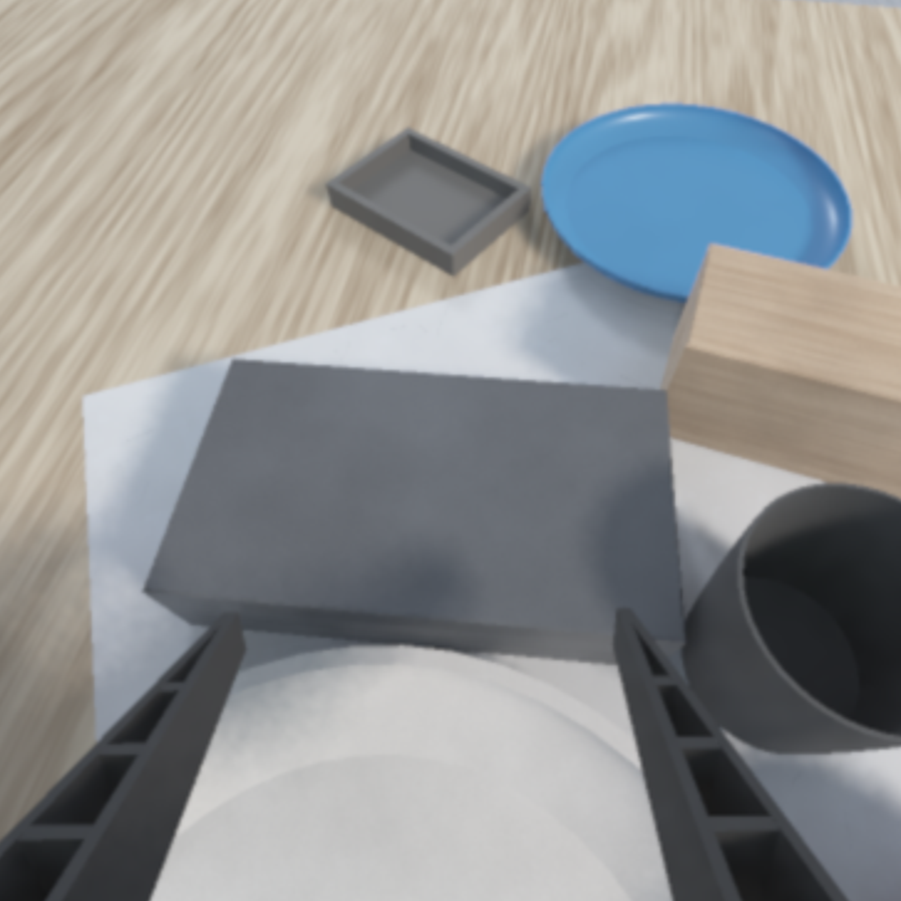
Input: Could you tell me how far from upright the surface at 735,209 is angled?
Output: about 90°
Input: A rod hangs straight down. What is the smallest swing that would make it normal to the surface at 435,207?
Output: about 0°
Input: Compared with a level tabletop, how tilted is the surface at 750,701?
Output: about 87°
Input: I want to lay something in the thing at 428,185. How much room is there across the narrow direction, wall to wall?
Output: about 0.048 metres
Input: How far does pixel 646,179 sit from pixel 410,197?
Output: about 0.114 metres
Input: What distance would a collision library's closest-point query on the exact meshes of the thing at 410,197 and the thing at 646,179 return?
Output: about 0.005 metres
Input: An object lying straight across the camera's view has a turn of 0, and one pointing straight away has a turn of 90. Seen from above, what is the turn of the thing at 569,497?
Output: about 7°
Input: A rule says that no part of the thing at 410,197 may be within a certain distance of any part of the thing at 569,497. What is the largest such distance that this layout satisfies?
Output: about 0.078 metres
